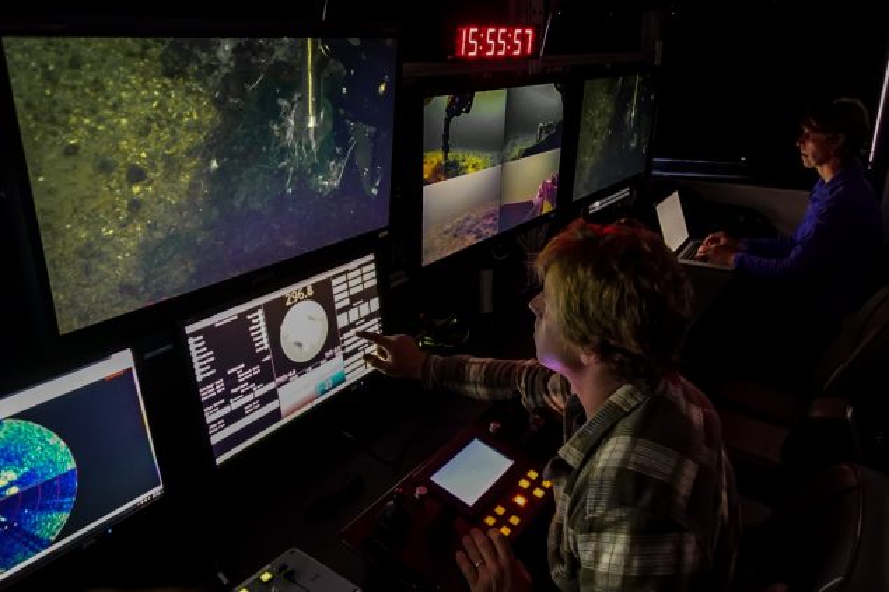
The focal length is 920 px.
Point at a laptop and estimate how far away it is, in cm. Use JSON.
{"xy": [681, 233], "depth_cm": 364.4}
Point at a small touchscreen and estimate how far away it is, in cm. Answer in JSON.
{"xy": [472, 472], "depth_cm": 186.4}
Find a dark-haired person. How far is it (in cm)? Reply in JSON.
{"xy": [801, 261], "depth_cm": 319.9}
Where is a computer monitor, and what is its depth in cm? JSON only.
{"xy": [282, 353], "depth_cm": 183.5}
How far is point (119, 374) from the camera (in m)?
1.59
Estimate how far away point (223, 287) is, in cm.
179.3
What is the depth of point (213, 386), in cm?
172.6
